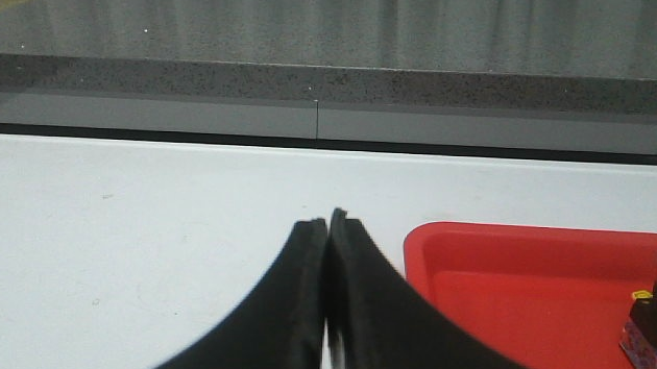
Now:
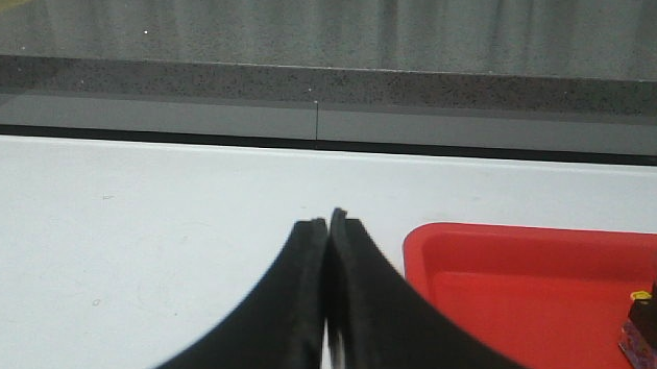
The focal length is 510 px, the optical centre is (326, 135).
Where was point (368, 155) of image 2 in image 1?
[368, 154]
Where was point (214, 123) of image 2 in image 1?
[214, 122]
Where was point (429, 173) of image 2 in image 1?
[429, 172]
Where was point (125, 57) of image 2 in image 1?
[125, 56]
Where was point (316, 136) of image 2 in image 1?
[316, 134]
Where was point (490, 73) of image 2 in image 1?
[491, 72]
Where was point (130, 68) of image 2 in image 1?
[130, 67]
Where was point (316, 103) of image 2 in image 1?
[316, 102]
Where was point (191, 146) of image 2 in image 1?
[191, 145]
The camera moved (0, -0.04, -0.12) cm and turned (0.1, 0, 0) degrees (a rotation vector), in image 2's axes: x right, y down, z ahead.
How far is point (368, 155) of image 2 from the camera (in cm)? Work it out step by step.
Match in image 1: (368, 154)
Lens distortion: small
Without the rotation = (368, 154) rotated by (-0.1, 0, 0) degrees = (368, 155)
Parallax in x = 368 − 368 = 0 px, too small to triangulate
Depth ≈ 56.3 cm
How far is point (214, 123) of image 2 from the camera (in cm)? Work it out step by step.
Match in image 1: (214, 122)
Lens distortion: small
Without the rotation = (214, 122) rotated by (-0.1, 0, 0) degrees = (214, 123)
Parallax in x = 214 − 214 = 0 px, too small to triangulate
Depth ≈ 57.5 cm
